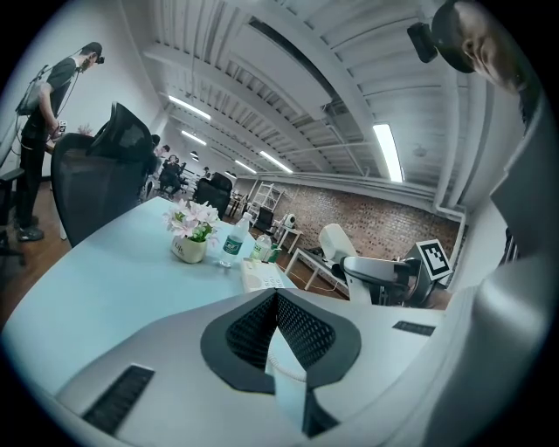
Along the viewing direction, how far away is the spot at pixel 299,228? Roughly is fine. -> 4.16 meters.
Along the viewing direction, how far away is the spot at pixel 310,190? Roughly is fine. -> 4.26 meters.
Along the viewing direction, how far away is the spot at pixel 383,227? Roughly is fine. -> 2.36 meters.
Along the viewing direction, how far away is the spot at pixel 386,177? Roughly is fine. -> 2.14 meters.
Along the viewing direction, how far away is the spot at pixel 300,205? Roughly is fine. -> 4.43 meters.
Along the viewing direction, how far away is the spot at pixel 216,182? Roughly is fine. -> 1.37 meters.
